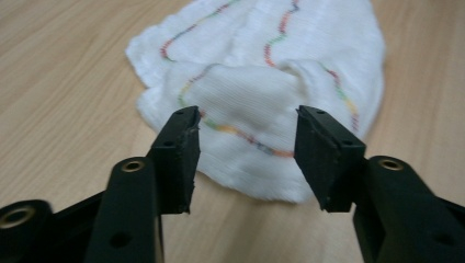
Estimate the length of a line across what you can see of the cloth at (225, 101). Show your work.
Physical size ≈ 16.8 cm
Endpoints: (138, 101), (380, 101)
Size in the image = 380 - 138 = 242 px
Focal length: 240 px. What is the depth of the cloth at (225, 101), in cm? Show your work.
Distance from the camera = focal length · physical size / size in the image = 240 · 16.8 / 242 = 16.7 cm
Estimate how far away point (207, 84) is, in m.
0.15
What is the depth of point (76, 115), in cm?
17.1
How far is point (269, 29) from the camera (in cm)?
19.4
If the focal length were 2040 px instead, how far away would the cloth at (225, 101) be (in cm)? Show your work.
Distance from the camera = focal length · physical size / size in the image = 2040 · 16.8 / 242 = 141.6 cm
